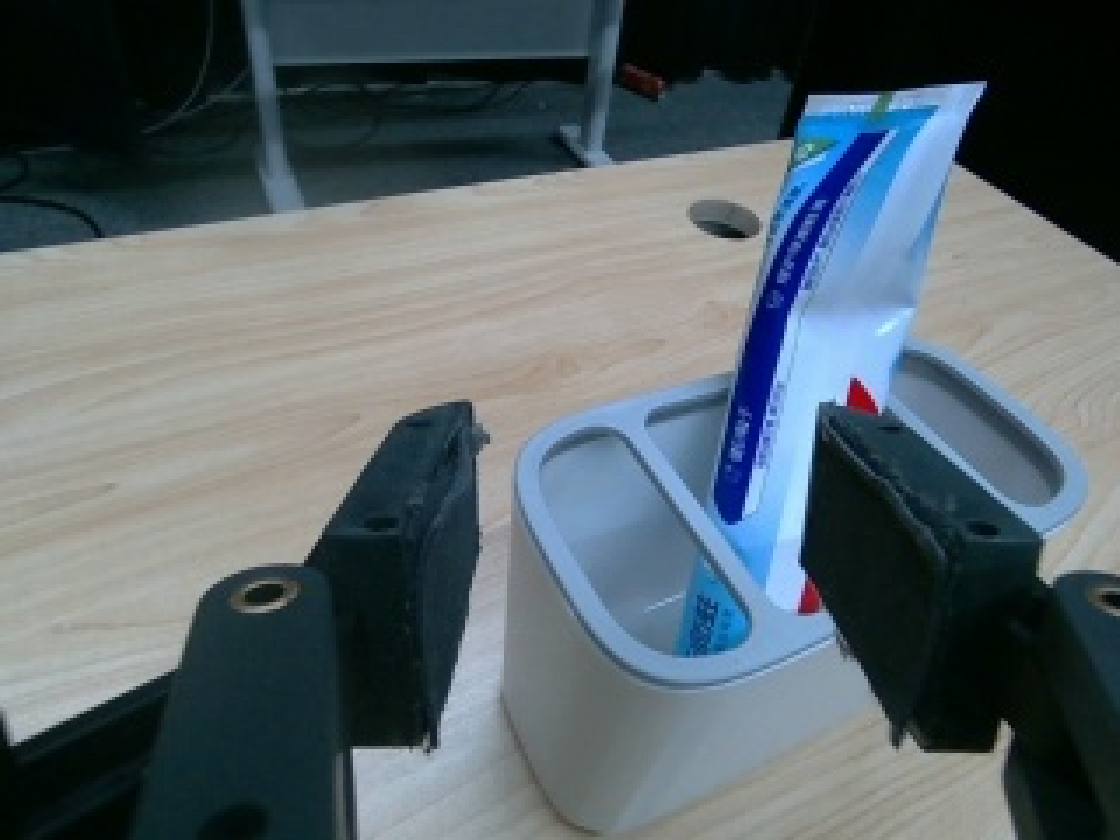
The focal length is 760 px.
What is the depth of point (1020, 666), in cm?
6.8
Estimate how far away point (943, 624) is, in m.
0.071
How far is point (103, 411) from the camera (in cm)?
32.2
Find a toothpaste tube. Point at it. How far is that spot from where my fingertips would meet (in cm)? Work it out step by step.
Where the fingertips would meet: pixel (635, 471), depth: about 11.4 cm
Toothpaste tube: pixel (876, 141), depth: about 18.0 cm
Forward = object depth - fingertip depth = 18.0 - 11.4 = 6.6 cm
Right of the fingertips: about 6.3 cm
Down from the fingertips: about -7.4 cm
Total distance = sqrt(forward^2 + right^2 + down^2) = sqrt(6.6^2 + 6.3^2 + (-7.4)^2) = 11.7 cm
